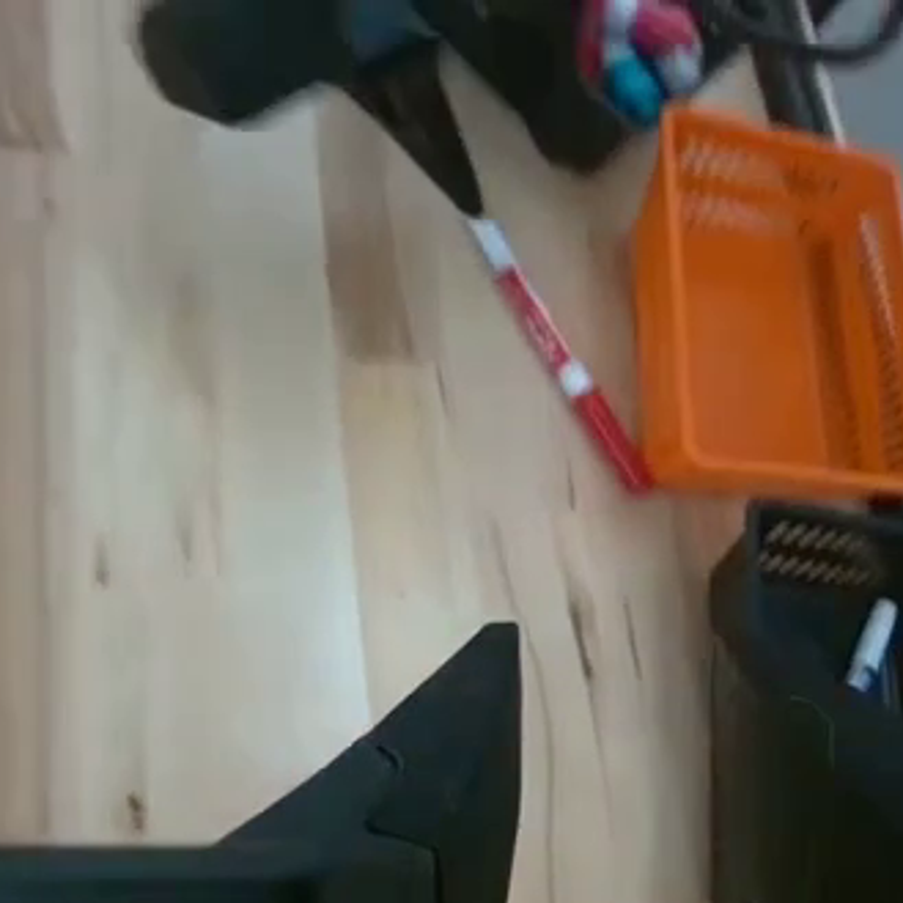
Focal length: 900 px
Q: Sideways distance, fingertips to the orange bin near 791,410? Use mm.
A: Maybe 103 mm to the right.
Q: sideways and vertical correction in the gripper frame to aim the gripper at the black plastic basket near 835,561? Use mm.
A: The gripper should go 108 mm to the right and 89 mm down.
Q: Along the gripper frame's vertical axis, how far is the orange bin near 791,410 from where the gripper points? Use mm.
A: The up/down move of the end effector in its own frame that lines it up with the orange bin near 791,410 is 45 mm down.
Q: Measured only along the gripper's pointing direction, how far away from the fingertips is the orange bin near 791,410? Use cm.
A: Estimated 28.3 cm.
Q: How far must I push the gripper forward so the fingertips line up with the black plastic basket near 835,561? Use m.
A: Approximately 0.221 m.
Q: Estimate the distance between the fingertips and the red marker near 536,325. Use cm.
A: 26.2 cm from the fingertips.
